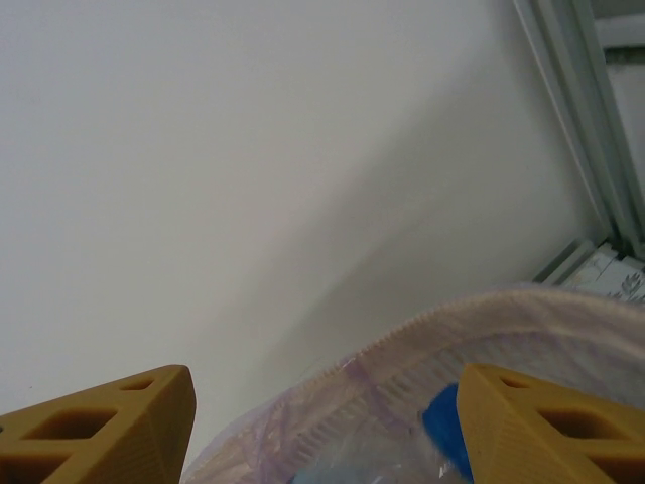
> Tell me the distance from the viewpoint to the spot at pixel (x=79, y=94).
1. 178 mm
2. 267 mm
2
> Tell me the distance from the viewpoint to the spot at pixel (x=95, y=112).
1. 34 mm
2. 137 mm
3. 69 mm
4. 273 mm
4
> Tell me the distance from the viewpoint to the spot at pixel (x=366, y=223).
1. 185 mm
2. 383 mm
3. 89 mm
2
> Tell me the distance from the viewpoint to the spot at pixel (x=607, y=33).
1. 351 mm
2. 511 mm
1
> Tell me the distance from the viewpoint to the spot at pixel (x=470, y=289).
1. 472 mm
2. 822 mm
1
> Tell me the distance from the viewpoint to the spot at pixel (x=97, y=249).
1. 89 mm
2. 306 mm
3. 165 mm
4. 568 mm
2
